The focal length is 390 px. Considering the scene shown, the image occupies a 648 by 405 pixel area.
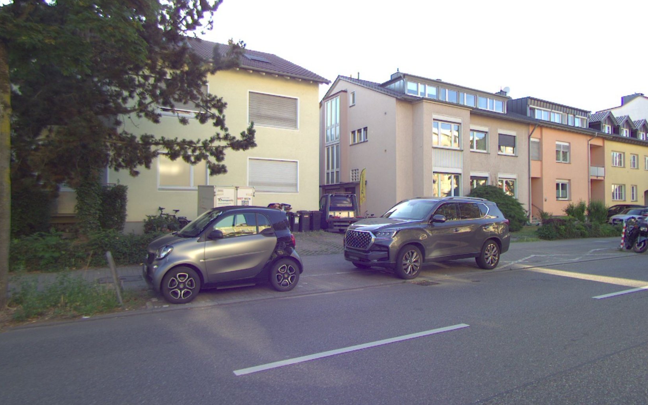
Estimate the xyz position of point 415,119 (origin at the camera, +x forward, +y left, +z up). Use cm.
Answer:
(2352, -555, 489)

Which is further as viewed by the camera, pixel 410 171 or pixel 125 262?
pixel 410 171

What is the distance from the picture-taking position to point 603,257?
39.5 feet

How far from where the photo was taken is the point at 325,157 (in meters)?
30.1

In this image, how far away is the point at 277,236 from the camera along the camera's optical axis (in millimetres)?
7405

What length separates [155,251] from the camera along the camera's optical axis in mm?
6553

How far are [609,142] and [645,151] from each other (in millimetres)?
7713

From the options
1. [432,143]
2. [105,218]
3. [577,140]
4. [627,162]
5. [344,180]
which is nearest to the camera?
[105,218]

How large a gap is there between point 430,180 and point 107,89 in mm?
21689

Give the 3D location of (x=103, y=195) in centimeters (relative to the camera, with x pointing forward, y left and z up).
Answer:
(1417, 800, 26)

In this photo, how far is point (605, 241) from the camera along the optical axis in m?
16.6

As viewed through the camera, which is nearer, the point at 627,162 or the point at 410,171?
the point at 410,171

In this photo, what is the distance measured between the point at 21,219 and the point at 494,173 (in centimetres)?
2704

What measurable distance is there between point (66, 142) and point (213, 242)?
4.31 m

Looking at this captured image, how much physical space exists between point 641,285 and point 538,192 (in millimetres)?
25979

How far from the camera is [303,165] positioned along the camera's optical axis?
66.6 ft

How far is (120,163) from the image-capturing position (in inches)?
556

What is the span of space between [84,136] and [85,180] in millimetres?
3233

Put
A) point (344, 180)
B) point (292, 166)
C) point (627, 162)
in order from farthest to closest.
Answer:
point (627, 162)
point (344, 180)
point (292, 166)

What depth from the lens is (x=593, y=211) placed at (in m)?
25.5

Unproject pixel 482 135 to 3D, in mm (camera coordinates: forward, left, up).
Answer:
(27995, -11474, 4666)

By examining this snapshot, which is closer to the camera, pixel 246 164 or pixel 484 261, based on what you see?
pixel 484 261

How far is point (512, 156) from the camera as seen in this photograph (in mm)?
29109
